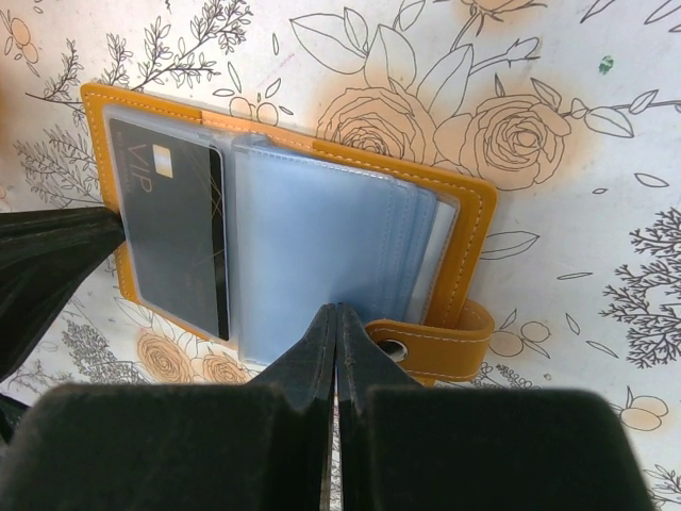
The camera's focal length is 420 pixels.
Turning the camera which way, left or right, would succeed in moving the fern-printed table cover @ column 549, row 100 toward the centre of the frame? Right.
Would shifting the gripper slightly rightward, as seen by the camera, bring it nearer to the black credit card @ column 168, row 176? No.
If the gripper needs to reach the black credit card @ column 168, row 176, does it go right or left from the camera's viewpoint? Left.
